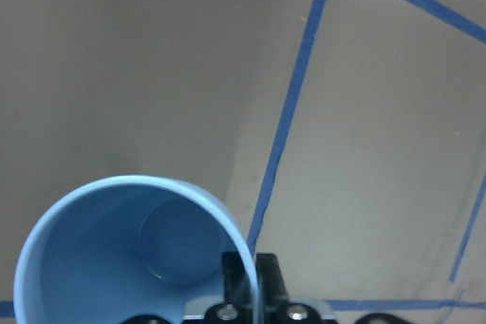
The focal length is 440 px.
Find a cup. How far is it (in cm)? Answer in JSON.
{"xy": [129, 246], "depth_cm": 22.5}
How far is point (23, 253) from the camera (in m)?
0.14
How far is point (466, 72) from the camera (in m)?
0.36
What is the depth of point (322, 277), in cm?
34.7
